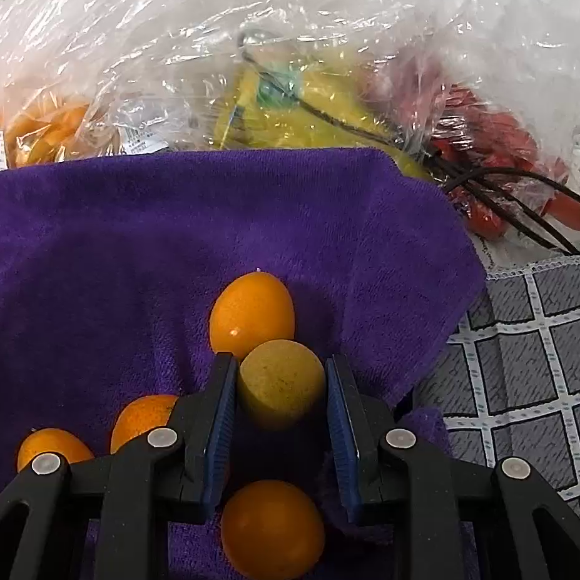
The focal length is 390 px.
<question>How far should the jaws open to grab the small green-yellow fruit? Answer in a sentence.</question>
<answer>Edge to edge, the small green-yellow fruit spans 2.6 cm.</answer>
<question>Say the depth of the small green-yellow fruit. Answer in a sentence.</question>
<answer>In camera coordinates, the small green-yellow fruit has a depth of 10.6 cm.</answer>
